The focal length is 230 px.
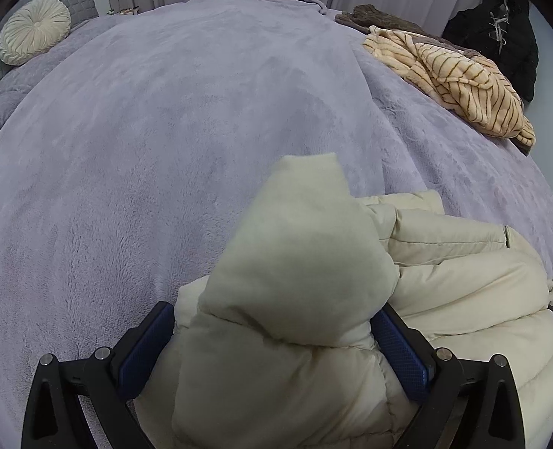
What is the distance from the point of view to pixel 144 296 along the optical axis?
3.37 inches

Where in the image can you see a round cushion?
(34, 31)

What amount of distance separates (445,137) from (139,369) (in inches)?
12.97

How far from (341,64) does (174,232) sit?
0.260 m

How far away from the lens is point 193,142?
0.426 ft

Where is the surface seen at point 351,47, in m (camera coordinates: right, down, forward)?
(0.125, -0.296, 0.288)

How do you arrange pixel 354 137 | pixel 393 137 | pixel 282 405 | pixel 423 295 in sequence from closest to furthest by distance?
1. pixel 282 405
2. pixel 423 295
3. pixel 354 137
4. pixel 393 137

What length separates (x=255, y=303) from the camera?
0.068 meters

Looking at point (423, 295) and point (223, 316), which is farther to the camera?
point (423, 295)

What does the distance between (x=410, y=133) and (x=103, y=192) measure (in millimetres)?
257

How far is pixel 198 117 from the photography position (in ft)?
0.463

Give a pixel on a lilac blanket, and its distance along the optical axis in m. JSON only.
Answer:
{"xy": [156, 149], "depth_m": 0.123}

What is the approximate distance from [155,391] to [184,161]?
0.116 meters

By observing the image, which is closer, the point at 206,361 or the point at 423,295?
the point at 206,361

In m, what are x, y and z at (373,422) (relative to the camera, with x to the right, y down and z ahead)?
(0.037, 0.073, 0.057)

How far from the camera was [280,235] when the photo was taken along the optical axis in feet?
0.235

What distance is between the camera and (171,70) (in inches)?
6.63

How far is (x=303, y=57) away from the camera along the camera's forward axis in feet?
0.711

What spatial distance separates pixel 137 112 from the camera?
13.7 cm
